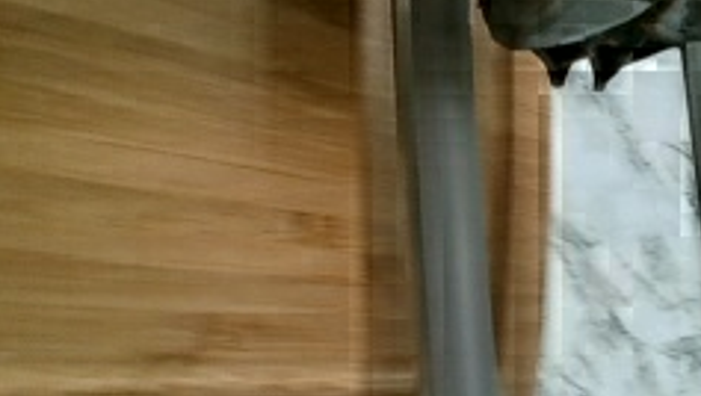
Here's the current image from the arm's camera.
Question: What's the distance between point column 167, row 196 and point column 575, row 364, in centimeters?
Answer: Approximately 14.9 centimeters

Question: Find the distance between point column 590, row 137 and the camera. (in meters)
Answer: Approximately 0.294 meters

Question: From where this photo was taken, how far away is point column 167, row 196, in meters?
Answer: Approximately 0.172 meters

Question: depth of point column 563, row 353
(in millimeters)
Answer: Approximately 266 millimeters

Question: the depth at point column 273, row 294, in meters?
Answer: Approximately 0.182 meters

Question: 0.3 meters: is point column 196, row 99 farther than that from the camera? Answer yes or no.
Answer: No

